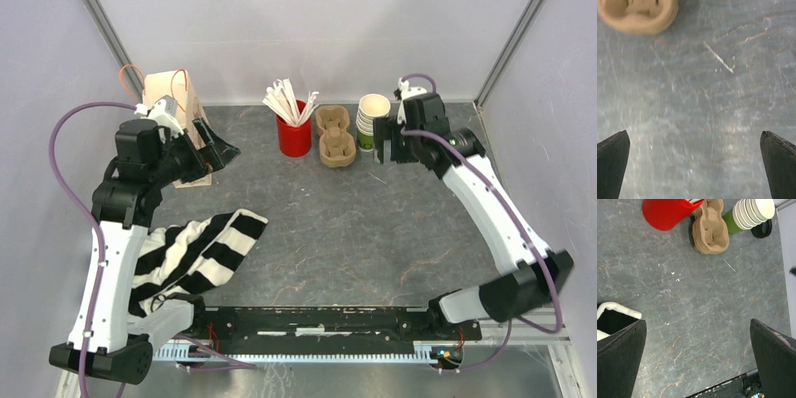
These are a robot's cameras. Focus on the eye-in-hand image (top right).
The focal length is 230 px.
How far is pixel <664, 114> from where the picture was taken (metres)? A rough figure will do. 0.40 m
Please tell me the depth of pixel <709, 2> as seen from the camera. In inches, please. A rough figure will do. 15 in
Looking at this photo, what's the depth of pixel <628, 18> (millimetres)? 316 mm
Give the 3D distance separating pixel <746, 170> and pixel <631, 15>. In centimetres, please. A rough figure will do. 30 cm
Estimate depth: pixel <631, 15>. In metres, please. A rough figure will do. 0.32 m
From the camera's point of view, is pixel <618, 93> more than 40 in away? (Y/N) N
